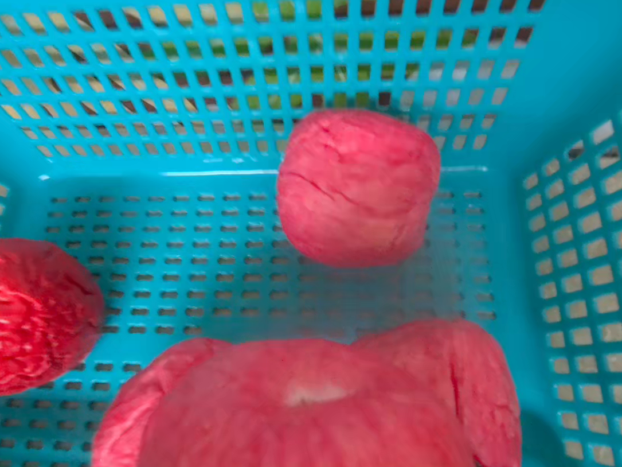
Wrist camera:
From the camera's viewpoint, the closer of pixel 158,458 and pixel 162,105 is pixel 158,458.
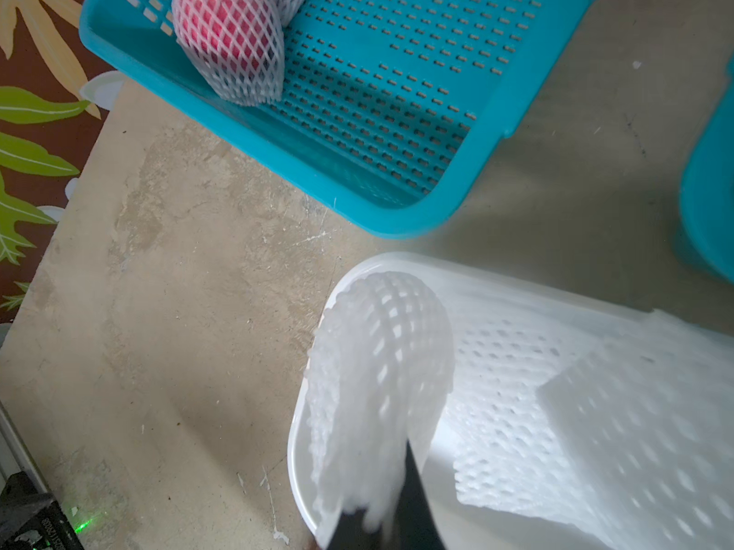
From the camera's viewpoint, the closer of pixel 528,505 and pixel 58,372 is pixel 528,505.
